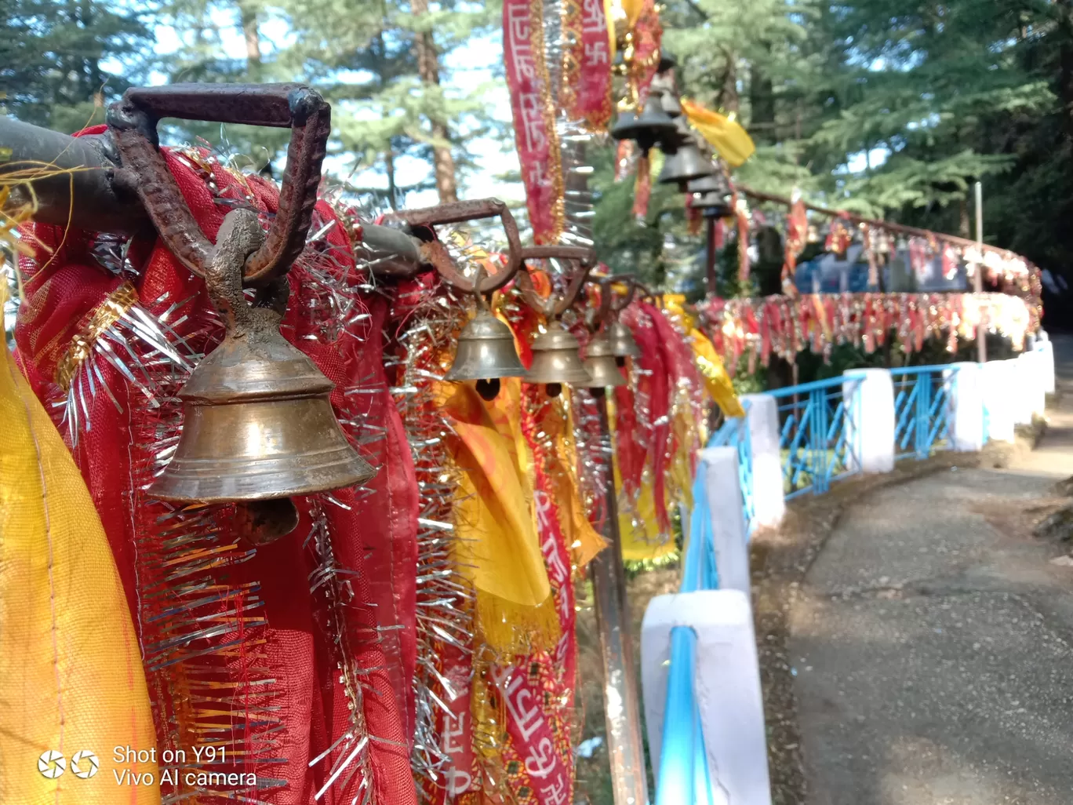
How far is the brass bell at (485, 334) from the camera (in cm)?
143.0
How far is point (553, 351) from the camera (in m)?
1.85
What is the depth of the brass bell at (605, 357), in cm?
229.3
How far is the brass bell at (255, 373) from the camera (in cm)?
73.1
